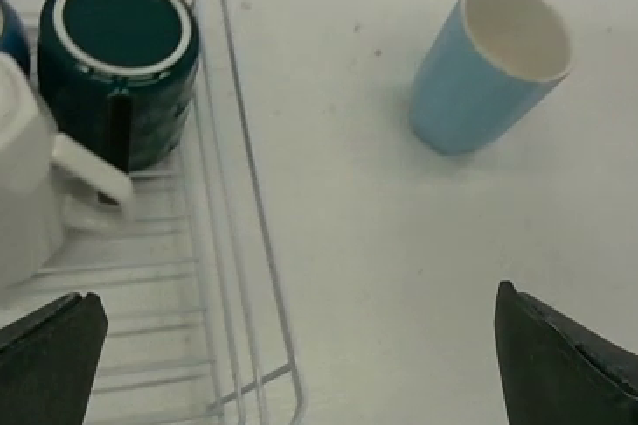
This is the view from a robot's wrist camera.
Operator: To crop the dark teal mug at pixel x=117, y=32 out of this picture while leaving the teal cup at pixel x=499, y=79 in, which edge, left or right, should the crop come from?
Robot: left
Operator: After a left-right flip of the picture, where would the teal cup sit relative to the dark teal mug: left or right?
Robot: left
